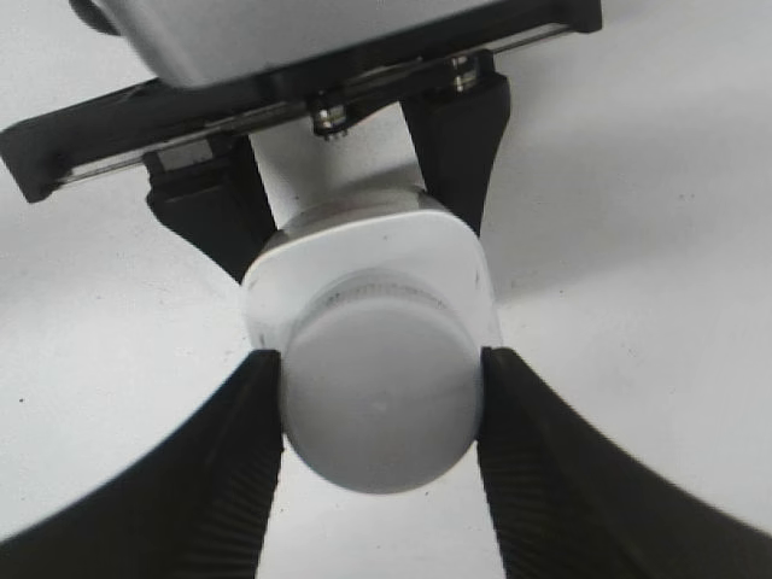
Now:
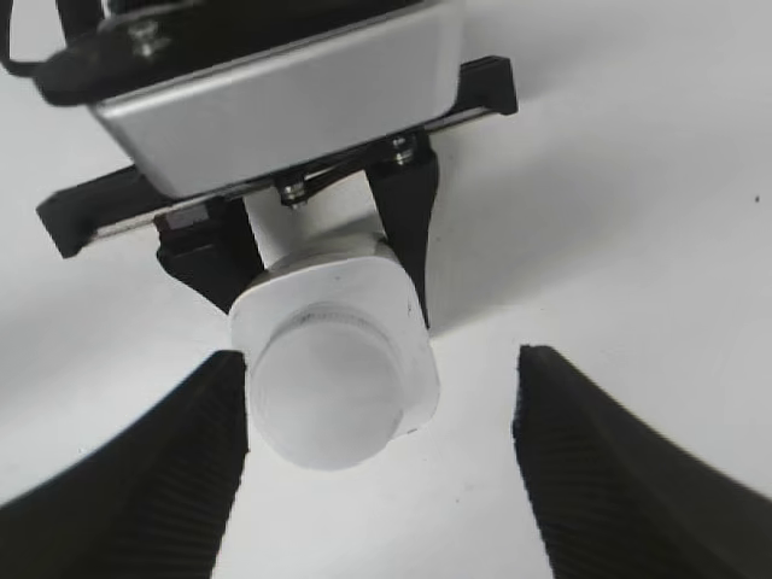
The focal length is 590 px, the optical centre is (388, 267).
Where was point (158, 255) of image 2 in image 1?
[148, 199]
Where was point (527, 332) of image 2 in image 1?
[578, 305]
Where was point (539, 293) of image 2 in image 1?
[595, 261]
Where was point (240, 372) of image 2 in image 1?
on the gripper
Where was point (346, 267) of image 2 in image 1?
[399, 223]
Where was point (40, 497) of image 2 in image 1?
on the gripper
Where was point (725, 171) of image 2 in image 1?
out of view
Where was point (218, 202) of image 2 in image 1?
[225, 137]
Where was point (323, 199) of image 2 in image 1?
[349, 143]
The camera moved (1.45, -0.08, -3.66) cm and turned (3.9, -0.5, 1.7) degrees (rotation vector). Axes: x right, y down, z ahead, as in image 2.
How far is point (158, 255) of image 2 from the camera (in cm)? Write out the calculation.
In image 1: (148, 199)
Lens distortion: small
Corrected for the turn = (148, 199) rotated by (-3.9, 0.5, -1.7) degrees = (154, 247)
Disparity in y = 247 - 255 = -8 px, too small to triangulate
Estimated depth ≈ 18.0 cm
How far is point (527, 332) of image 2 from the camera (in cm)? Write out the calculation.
In image 1: (578, 305)
Lens distortion: small
Corrected for the turn = (578, 305) rotated by (-3.9, 0.5, -1.7) degrees = (587, 340)
Disparity in x = 587 - 527 = 60 px
Pixels from centre = 587 - 388 = 199 px
Depth = (focal length × move right - pixels from centre × move ahead) / disparity = (590 × 1.45 - 199 × (-3.66)) / 60 = (855.5 - (-728.34)) / 60 = 1583.84 / 60 = 26.4 cm
